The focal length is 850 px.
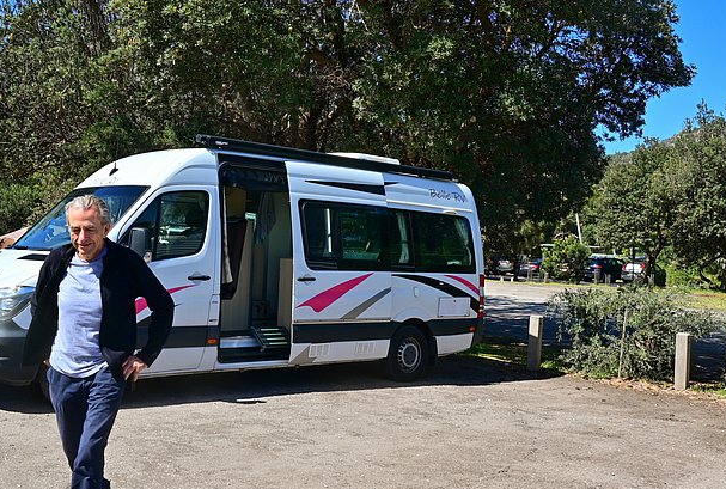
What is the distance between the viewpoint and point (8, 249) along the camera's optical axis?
9094 millimetres

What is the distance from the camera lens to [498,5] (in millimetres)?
13548

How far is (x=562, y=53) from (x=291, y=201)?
712cm

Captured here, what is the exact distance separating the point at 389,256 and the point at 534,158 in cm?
481

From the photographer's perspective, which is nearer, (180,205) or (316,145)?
(180,205)

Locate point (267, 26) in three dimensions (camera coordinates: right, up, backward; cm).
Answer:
(-154, 350, -1343)

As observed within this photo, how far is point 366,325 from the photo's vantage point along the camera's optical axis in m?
11.2

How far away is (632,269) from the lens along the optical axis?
4569 cm

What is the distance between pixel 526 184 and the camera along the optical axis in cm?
1605

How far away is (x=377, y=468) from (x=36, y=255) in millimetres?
4206

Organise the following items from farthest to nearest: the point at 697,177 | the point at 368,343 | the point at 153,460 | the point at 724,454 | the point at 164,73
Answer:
the point at 697,177 → the point at 164,73 → the point at 368,343 → the point at 724,454 → the point at 153,460

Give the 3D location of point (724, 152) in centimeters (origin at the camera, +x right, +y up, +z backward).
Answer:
(1619, 416, -3921)

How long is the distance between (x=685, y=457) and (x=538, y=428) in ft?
4.74

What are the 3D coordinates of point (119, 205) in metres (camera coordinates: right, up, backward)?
(-2.63, 0.42, -8.94)

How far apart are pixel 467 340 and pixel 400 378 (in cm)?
161

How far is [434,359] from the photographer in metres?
12.2

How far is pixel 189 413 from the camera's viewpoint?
857 centimetres

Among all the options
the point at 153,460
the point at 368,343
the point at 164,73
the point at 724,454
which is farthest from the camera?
the point at 164,73

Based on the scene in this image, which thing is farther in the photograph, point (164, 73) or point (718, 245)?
point (718, 245)

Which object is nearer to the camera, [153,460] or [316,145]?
[153,460]

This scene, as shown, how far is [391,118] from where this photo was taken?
43.9 ft

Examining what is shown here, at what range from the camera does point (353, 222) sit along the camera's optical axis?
36.6 feet

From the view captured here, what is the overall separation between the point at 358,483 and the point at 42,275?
3.04m
